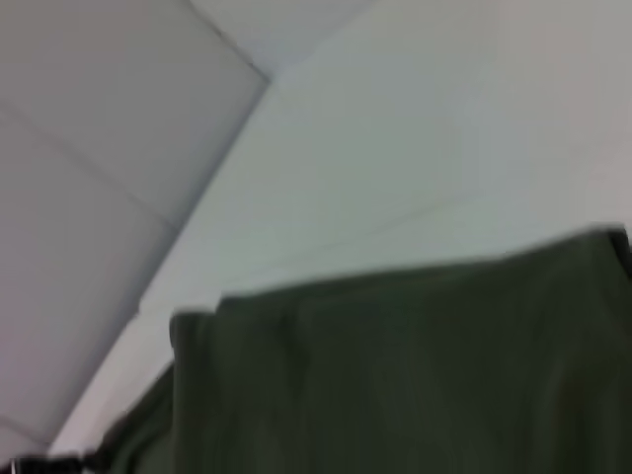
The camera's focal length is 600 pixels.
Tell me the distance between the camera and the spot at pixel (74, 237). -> 93.8 cm
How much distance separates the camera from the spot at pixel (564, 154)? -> 38.0 cm
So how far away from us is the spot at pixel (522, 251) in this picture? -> 35.3 cm
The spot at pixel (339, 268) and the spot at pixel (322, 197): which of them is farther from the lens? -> the spot at pixel (322, 197)
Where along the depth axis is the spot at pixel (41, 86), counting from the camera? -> 94.9 cm
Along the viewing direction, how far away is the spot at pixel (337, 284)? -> 47.9 cm
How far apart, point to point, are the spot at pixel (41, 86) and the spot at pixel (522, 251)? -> 85.2 cm
